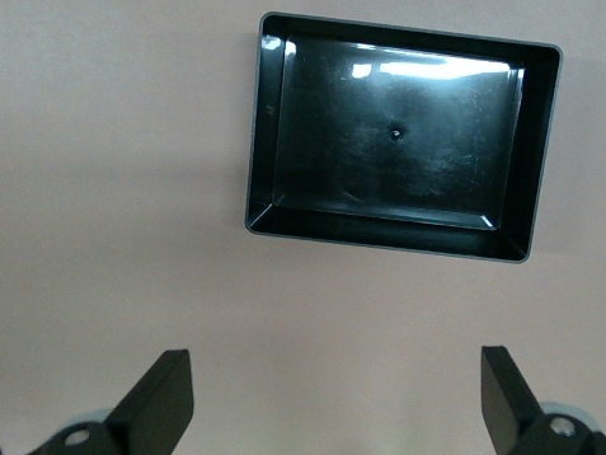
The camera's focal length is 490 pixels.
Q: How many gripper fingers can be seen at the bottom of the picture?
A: Two gripper fingers
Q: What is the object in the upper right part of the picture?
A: It is an empty black plastic tray.
Q: Determine the left-right offset of the black box at [384, 230] from the fingertips. Give it in mm. A rough figure will do. Answer in JSON. Positive means right.
A: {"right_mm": 34}
Q: What's the forward offset of the black box at [384, 230] from the fingertips along the tool axis in mm? A rough figure will do. Answer in JSON.
A: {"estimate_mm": 443}
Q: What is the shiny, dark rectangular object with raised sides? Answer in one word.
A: Tray
